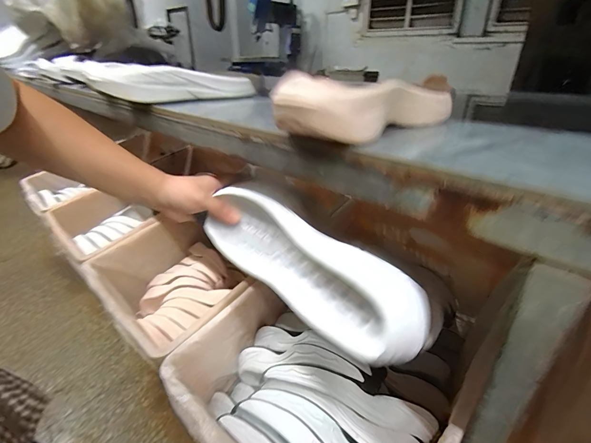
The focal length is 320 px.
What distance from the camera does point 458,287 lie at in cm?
84.0

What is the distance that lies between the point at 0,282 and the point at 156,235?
50.27 inches

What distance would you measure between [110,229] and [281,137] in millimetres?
1046

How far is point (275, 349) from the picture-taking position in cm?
66.9

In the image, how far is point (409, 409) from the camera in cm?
53.2

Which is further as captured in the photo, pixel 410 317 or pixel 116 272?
pixel 116 272

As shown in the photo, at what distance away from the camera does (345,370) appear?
21.35 inches

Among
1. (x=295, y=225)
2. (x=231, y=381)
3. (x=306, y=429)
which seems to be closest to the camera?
(x=295, y=225)

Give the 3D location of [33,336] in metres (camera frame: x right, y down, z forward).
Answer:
(-1.033, 0.453, 1.259)

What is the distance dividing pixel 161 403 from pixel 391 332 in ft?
3.449

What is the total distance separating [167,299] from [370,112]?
2.560 feet

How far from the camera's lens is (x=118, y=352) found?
1202 millimetres

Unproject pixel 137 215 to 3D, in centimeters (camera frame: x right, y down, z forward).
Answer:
(-58.6, -2.4, 118.7)

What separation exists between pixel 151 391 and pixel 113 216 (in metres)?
0.631

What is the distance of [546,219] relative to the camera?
17.3 centimetres

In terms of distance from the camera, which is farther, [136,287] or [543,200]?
[136,287]

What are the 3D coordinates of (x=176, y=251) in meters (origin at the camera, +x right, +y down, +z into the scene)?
(-0.390, 0.097, 1.046)

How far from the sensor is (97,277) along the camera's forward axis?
80.6 centimetres

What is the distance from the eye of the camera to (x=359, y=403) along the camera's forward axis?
53.3 cm

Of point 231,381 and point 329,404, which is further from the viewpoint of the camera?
point 231,381

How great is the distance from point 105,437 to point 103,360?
11.90 inches

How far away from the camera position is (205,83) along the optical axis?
50.3 cm

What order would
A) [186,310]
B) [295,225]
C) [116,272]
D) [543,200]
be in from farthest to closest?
[116,272]
[186,310]
[295,225]
[543,200]
